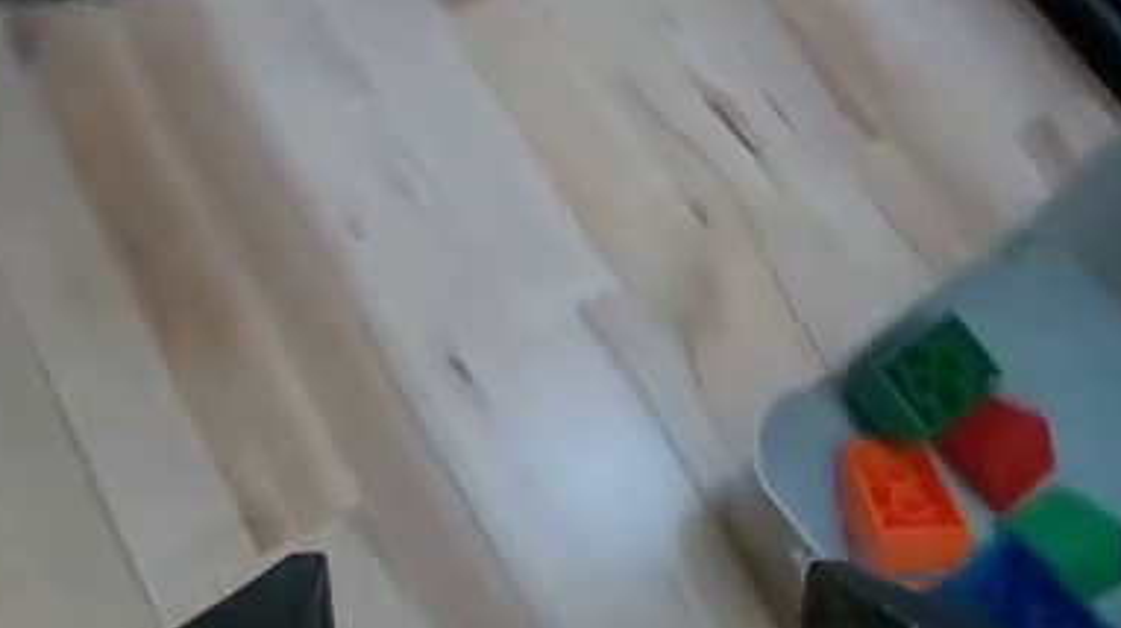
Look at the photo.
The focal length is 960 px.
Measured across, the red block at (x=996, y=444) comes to 0.03 meters.
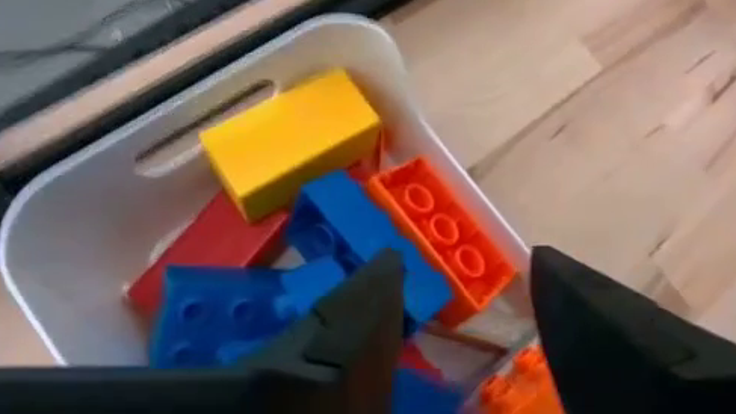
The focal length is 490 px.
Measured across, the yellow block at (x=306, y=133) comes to 0.03 meters.
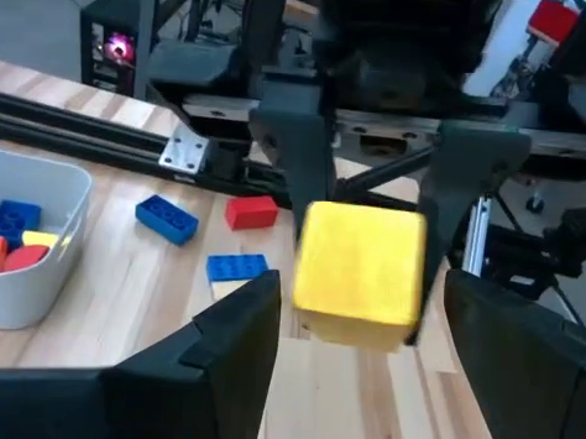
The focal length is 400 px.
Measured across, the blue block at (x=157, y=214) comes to 0.04 meters.
